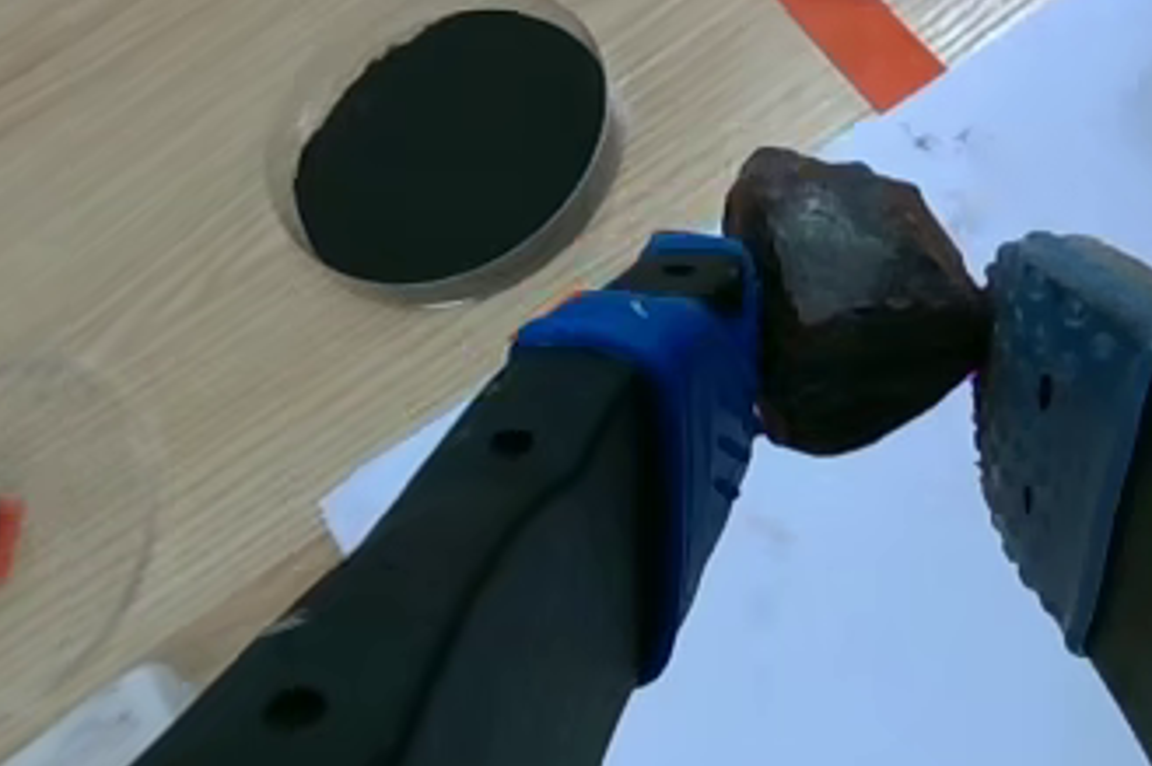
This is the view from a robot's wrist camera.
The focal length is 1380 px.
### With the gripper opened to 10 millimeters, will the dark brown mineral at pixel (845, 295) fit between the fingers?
no

